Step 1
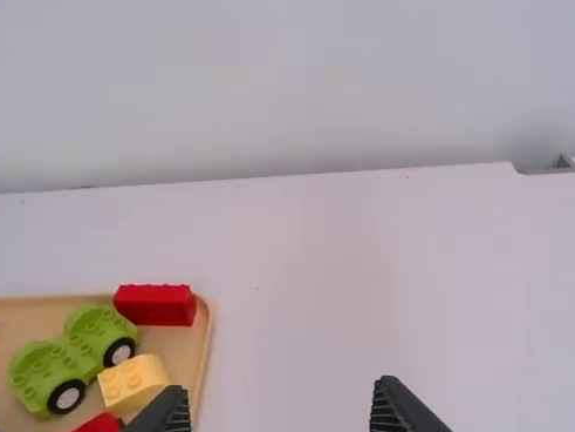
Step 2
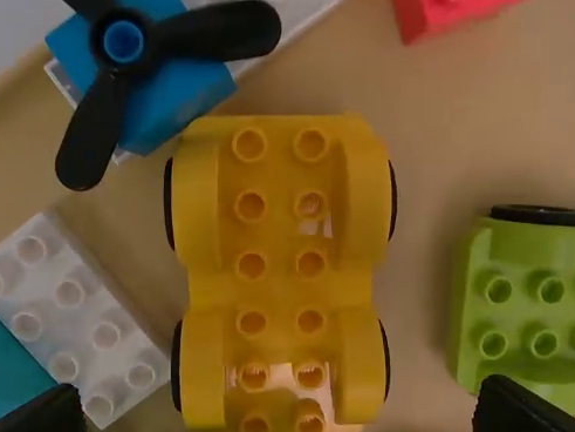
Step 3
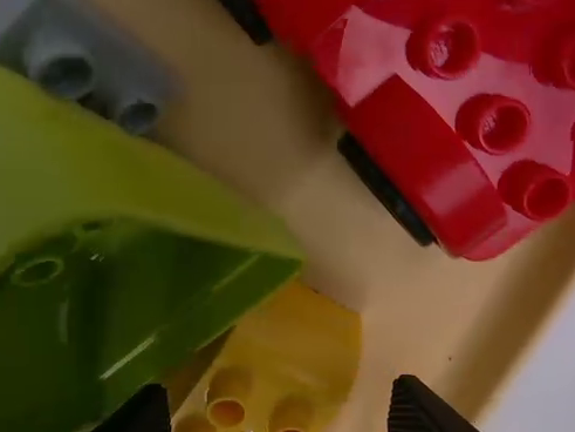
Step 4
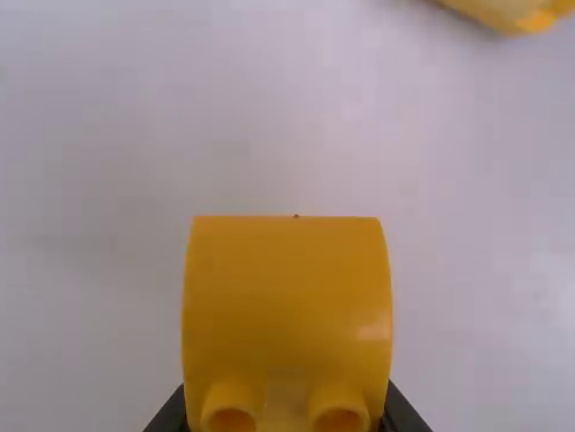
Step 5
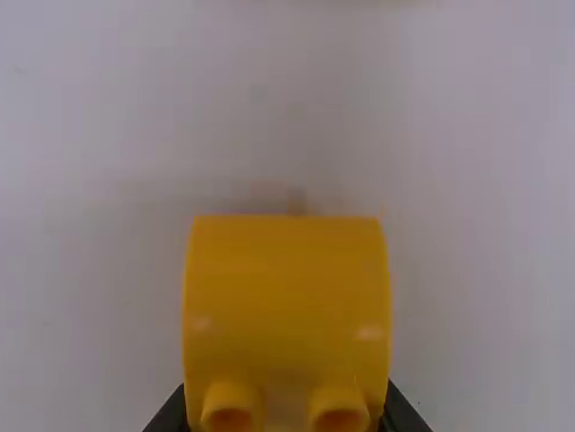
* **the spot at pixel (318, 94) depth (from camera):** 8.4 cm
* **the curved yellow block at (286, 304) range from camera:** 6.8 cm
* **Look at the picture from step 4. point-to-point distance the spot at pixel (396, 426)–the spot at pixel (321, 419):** 1.2 cm
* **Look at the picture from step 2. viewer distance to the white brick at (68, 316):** 13.6 cm
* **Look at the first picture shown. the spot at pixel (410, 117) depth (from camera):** 54.6 cm
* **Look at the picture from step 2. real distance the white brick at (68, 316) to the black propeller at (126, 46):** 8.1 cm
